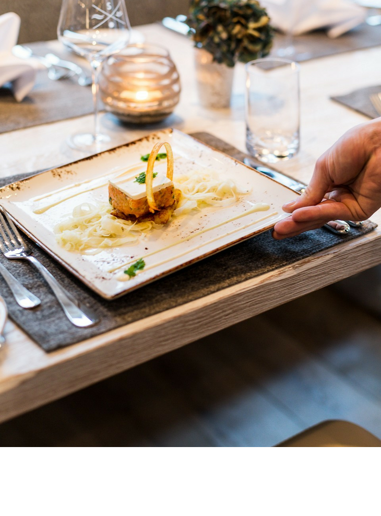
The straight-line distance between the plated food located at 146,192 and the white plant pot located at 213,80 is 39.2 centimeters.
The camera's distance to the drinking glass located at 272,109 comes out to 98.6 centimeters.
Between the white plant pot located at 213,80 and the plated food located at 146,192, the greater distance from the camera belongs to the white plant pot.
